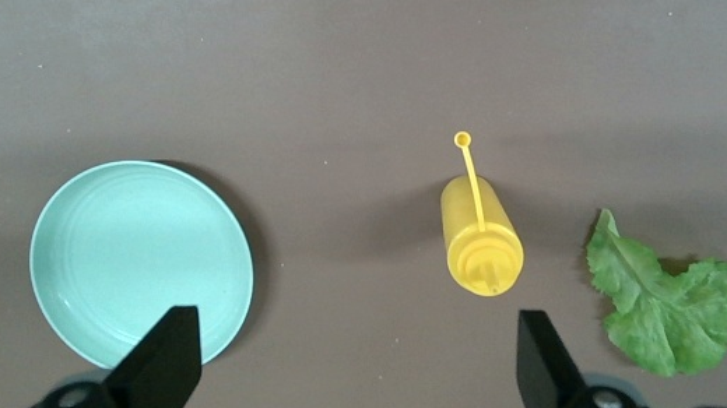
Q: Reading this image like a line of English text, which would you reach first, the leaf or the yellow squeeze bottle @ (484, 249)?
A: the yellow squeeze bottle
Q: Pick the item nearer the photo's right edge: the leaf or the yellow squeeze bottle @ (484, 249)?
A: the leaf
